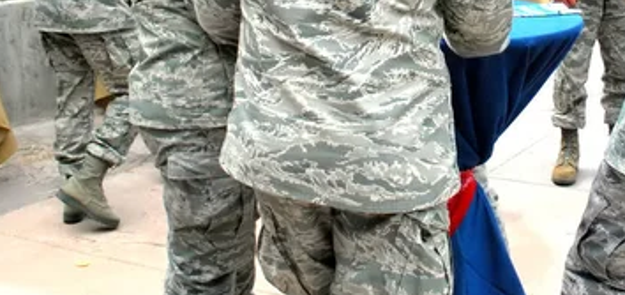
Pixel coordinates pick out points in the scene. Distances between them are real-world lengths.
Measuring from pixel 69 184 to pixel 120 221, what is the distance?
32 centimetres

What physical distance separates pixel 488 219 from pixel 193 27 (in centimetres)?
96

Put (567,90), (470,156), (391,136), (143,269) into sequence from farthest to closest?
1. (567,90)
2. (143,269)
3. (470,156)
4. (391,136)

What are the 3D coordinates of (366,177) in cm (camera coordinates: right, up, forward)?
(11, -6, 233)

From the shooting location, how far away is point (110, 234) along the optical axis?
5.17m

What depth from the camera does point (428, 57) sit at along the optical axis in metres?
2.41

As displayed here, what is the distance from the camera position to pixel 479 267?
3.10 m

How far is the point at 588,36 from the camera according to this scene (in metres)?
5.52

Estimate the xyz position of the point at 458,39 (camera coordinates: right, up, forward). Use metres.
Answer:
(0.34, 0.25, 2.61)

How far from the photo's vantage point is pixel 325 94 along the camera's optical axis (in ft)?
7.66

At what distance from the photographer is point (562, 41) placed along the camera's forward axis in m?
3.08

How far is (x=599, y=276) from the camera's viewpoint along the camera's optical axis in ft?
9.01

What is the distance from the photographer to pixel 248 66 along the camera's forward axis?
2466 mm

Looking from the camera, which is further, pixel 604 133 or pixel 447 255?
pixel 604 133

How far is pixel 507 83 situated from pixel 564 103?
2.84 m

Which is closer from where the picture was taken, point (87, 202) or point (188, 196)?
point (188, 196)

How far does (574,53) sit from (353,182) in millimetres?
3525

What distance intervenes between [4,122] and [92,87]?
2.04ft

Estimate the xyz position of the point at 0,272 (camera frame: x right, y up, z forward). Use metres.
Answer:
(-1.28, -0.52, 4.71)

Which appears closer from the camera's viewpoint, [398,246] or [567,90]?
[398,246]

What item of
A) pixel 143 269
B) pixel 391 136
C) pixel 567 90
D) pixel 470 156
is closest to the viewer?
pixel 391 136

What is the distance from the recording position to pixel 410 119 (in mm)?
2359

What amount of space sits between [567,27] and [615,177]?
608 millimetres
